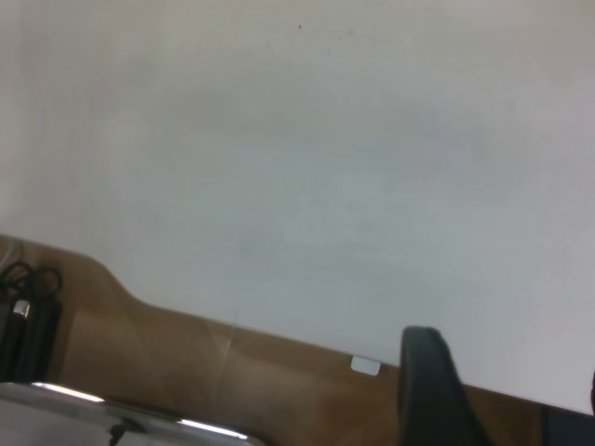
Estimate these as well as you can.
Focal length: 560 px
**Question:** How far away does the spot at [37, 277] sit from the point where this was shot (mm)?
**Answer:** 1288 mm

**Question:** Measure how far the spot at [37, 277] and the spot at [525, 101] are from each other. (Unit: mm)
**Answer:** 1144 mm

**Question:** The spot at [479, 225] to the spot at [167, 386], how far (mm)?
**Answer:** 952 mm

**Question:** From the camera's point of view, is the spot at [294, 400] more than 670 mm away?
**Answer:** yes

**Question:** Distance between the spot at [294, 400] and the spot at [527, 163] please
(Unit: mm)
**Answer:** 886 mm

